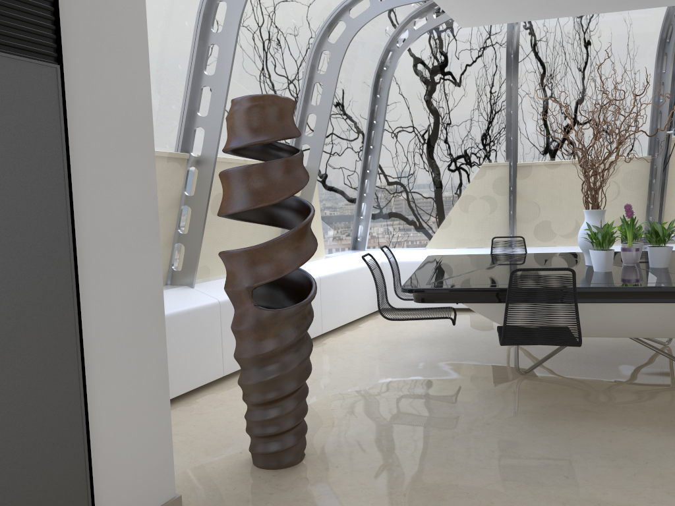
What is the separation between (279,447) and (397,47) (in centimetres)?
488

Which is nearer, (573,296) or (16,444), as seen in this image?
(16,444)

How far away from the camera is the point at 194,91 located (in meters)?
4.27

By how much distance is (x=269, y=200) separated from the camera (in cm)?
270

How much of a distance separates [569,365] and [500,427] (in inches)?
58.4

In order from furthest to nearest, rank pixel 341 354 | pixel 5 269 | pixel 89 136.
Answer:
1. pixel 341 354
2. pixel 89 136
3. pixel 5 269

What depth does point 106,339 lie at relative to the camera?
2.21 metres

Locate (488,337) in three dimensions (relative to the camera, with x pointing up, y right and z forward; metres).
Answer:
(-0.80, 1.44, 5.59)

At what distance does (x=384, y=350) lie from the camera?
5227 millimetres

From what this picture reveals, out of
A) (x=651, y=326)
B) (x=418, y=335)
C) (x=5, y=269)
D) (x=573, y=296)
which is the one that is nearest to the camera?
(x=5, y=269)

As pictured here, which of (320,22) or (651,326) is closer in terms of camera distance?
(651,326)

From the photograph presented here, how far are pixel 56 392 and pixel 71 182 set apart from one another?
727 millimetres

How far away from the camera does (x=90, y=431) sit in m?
2.15

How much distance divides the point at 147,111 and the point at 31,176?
0.62 m

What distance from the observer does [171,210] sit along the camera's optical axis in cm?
434

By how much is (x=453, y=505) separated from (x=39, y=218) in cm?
197

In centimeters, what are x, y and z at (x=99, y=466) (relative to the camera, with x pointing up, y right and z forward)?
(-80, -89, 218)

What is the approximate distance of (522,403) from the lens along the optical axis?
12.2 feet

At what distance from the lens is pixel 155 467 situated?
7.99ft

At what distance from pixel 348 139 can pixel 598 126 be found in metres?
2.91

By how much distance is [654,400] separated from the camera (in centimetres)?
367

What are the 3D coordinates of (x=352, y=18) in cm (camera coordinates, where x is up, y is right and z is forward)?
(215, 14, 535)

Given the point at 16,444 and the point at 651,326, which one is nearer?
the point at 16,444
